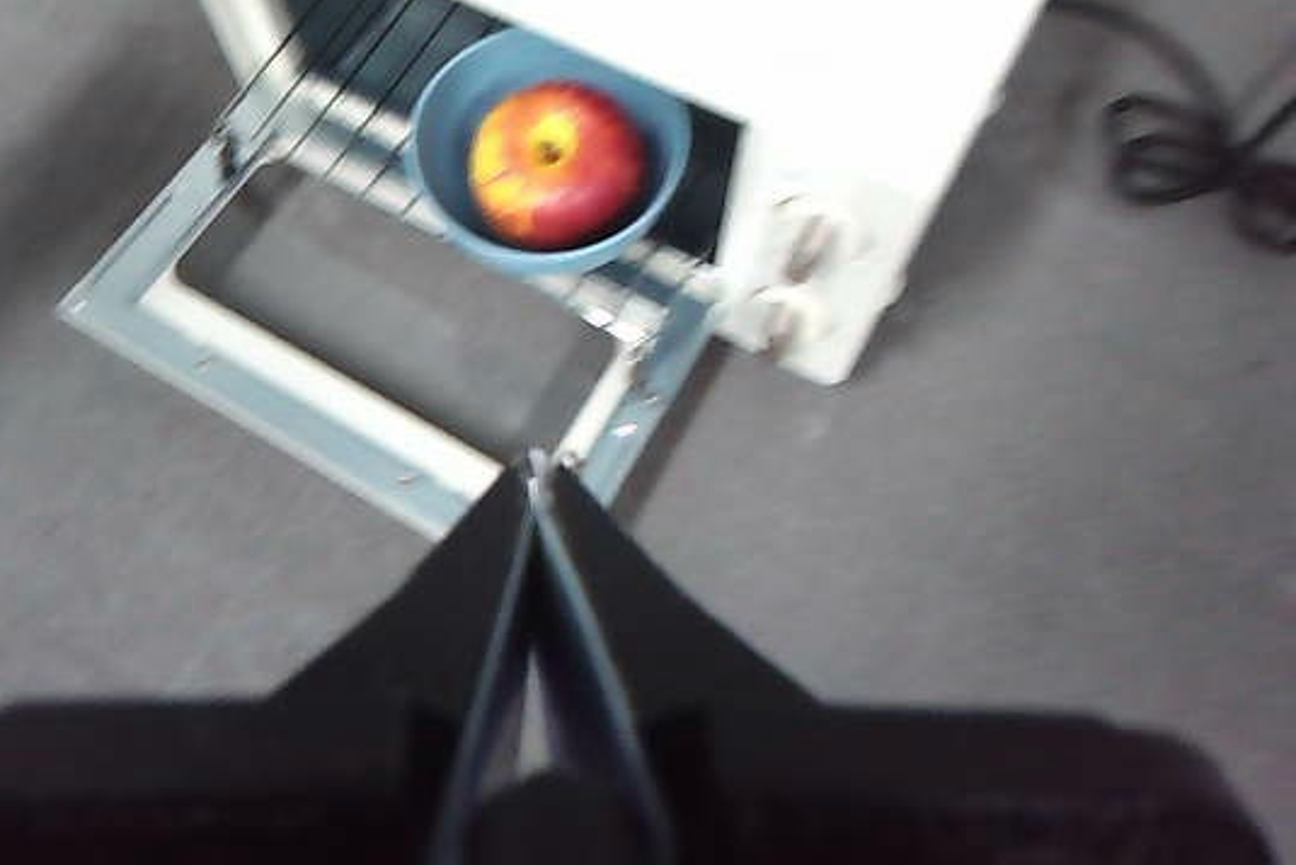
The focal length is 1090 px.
**Before I do anything, I need to know how wide the apple is. Tell me briefly.**
For the apple, the width is 73 mm.

**Quick one: depth of the blue bowl? Tell me briefly.**
The blue bowl appears at a camera distance of 484 mm.

**Estimate the camera's range to the apple. Tell me briefly.**
The apple has a depth from the camera of 452 mm.

